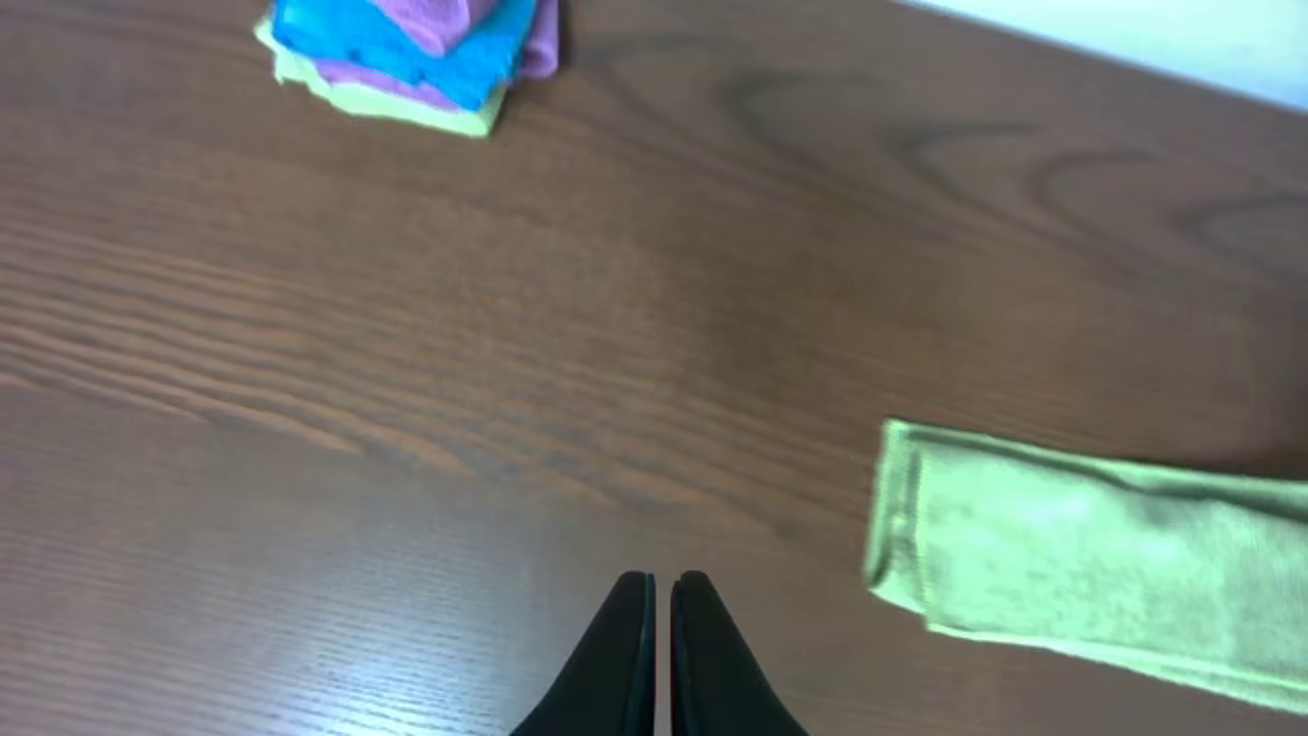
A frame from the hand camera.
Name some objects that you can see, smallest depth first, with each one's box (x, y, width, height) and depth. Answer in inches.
1. blue cloth: [272, 0, 266, 110], 12.3 in
2. purple cloth: [315, 0, 245, 110], 14.3 in
3. light green towel: [255, 18, 250, 119], 14.4 in
4. light green towel: [865, 421, 443, 293], 15.0 in

